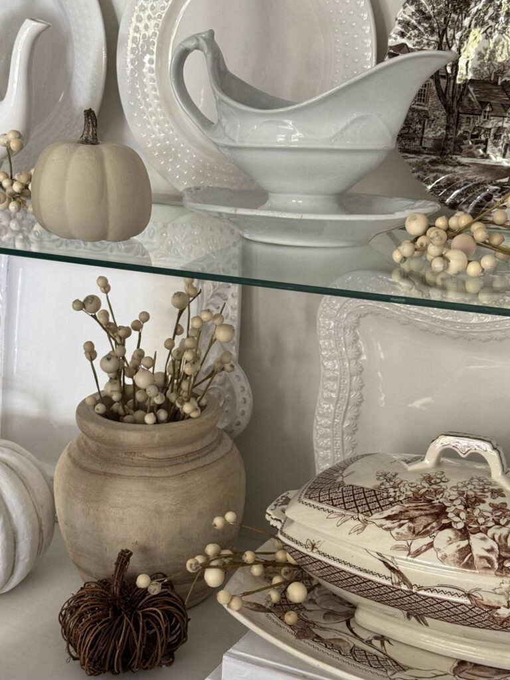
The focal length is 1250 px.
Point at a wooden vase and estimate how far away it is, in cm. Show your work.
Pixel: (148, 493)
Endpoints: (56, 509), (244, 477)
Size in pixels = sqrt((244 - 56)^2 + (509 - 477)^2) = 191 px
Physical size ≈ 15.9 cm
Distance = focal length * physical size / size in pixels = 1250 * 15.9 / 191 = 104.1 cm
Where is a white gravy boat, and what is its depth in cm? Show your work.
Pixel: (305, 129)
Endpoints: (197, 124), (401, 124)
Size in pixels = 401 - 197 = 204 px
Physical size ≈ 14.9 cm
Distance = focal length * physical size / size in pixels = 1250 * 14.9 / 204 = 91.3 cm
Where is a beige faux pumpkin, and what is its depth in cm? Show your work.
Pixel: (91, 189)
Endpoints: (36, 169), (150, 210)
Size in pixels = sqrt((150 - 36)^2 + (210 - 169)^2) = 121 px
Physical size ≈ 9.4 cm
Distance = focal length * physical size / size in pixels = 1250 * 9.4 / 121 = 97.1 cm
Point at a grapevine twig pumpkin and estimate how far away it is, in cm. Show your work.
Pixel: (122, 623)
Endpoints: (61, 626), (186, 622)
Size in pixels = sqrt((186 - 61)^2 + (626 - 622)^2) = 125 px
Physical size ≈ 9.9 cm
Distance = focal length * physical size / size in pixels = 1250 * 9.9 / 125 = 99.0 cm
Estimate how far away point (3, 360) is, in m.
1.299
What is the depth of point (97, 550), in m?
1.045
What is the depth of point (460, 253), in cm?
86.4
